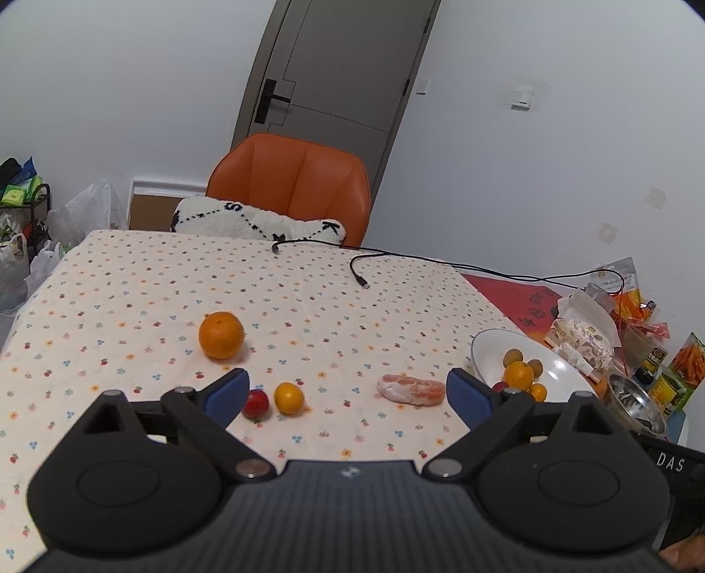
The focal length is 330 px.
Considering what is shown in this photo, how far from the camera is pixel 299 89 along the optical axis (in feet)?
4.705

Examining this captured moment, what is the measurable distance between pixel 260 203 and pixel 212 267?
0.571 metres

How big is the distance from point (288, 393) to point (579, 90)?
1273 millimetres

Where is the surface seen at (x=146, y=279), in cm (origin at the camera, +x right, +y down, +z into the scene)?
(-24.8, -1.8, 34.3)

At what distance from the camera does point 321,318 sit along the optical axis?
390 millimetres

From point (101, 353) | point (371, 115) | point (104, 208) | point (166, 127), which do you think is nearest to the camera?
point (101, 353)

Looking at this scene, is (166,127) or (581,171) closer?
(581,171)

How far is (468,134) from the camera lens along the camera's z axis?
4.180ft

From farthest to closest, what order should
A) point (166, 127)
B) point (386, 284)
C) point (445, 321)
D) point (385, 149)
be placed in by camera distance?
point (385, 149)
point (166, 127)
point (386, 284)
point (445, 321)

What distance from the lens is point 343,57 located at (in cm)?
140.9

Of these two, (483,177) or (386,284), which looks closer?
(386,284)

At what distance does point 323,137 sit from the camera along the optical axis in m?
1.628

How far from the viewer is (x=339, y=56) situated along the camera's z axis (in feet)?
4.596

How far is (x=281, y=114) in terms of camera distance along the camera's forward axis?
58.11 inches

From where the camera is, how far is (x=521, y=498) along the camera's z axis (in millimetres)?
46

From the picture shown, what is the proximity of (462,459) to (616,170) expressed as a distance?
109.9 cm

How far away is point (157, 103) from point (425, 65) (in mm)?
1457

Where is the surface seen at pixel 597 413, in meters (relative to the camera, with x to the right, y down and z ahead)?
(0.073, 0.035, 0.072)

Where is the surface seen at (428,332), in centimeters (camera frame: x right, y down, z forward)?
(10.5, 5.2, 43.7)

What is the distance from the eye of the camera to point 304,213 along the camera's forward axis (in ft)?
3.144

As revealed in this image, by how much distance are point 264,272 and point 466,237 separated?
1.061 meters

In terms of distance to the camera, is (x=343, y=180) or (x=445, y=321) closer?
(x=445, y=321)

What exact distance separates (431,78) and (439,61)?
4.56 inches
